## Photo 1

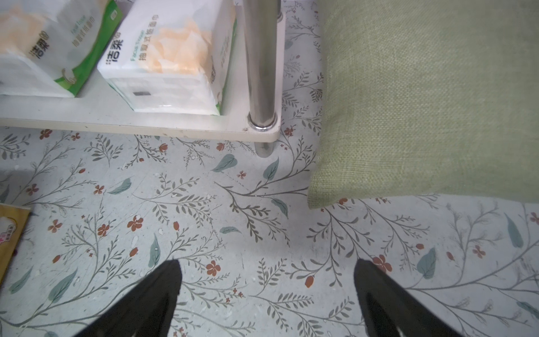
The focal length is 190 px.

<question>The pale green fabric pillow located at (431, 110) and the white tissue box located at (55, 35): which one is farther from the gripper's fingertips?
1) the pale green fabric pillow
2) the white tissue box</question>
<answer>2</answer>
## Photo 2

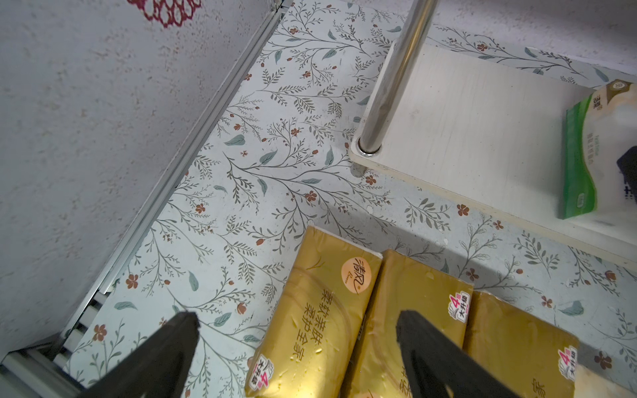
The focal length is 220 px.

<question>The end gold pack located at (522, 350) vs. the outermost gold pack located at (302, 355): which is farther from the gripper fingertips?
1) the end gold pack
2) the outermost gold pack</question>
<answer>1</answer>
